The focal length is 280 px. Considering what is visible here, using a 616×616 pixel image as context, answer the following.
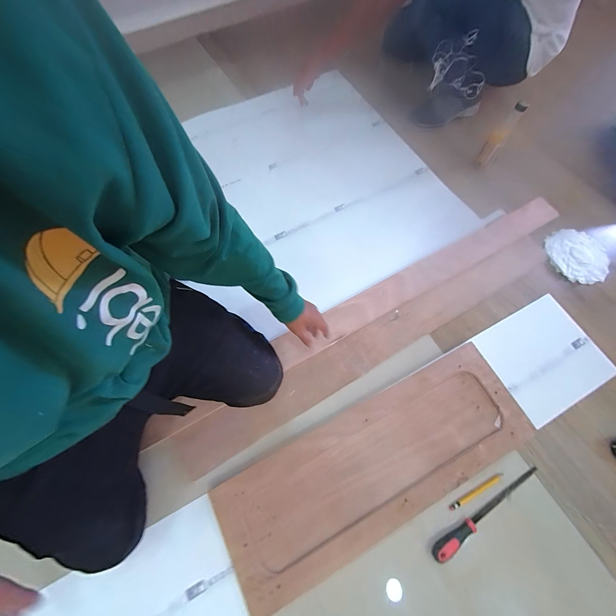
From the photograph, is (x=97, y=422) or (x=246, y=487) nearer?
(x=97, y=422)

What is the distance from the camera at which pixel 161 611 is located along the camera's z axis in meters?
0.536

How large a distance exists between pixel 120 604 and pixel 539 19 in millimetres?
1674

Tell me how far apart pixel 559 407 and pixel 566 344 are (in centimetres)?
17.1

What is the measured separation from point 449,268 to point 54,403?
822mm

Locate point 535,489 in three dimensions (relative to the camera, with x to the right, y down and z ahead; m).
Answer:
(0.518, 0.414, 0.631)

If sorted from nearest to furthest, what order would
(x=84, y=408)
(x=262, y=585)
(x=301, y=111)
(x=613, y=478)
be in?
1. (x=84, y=408)
2. (x=262, y=585)
3. (x=613, y=478)
4. (x=301, y=111)

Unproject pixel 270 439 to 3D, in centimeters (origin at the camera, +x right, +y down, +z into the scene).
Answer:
(-8.6, 30.1, 63.5)

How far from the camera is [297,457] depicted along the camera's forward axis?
0.614 metres

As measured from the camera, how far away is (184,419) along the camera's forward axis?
2.079 feet

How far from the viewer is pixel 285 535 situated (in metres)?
0.558

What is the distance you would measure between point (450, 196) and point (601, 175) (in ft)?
1.594

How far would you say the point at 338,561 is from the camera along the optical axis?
53.0 cm

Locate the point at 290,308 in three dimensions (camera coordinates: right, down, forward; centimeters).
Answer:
(-3.4, 0.1, 52.4)

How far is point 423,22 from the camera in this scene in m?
0.769

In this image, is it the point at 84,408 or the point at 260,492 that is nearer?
the point at 84,408

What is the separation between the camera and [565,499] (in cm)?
60.8

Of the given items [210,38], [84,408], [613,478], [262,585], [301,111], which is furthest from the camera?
[210,38]

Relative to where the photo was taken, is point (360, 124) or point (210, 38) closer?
point (360, 124)

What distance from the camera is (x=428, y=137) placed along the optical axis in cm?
98.1

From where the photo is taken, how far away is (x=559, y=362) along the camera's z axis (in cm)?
71.1

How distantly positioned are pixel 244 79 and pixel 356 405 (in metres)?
1.288

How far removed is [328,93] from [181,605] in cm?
146.5
